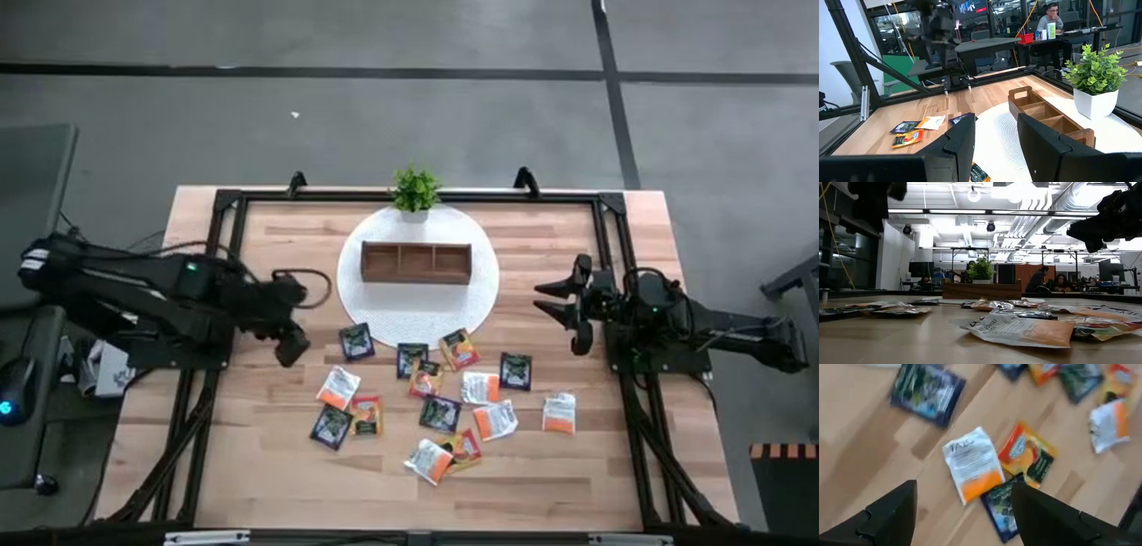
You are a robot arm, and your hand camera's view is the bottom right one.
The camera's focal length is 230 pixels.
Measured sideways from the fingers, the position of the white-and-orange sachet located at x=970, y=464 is 1.6 cm to the right.
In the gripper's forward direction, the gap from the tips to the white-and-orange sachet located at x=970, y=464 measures 16.4 cm.
